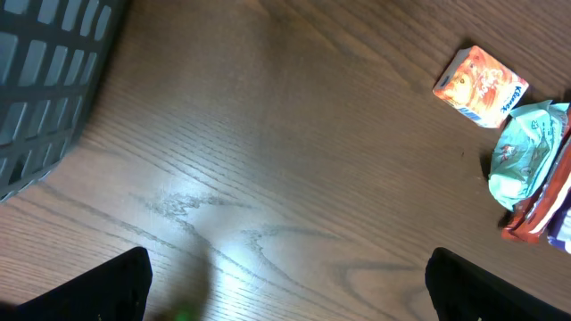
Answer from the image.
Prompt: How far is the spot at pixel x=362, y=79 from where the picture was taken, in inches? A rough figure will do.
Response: 12

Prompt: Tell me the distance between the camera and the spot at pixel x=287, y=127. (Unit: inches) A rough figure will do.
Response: 12

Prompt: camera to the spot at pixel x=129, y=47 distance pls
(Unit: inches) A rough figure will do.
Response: 11

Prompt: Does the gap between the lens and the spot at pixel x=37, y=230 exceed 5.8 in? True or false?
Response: True.

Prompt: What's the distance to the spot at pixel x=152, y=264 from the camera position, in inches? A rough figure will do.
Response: 13

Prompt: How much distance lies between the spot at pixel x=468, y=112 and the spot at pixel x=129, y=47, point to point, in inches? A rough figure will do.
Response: 13

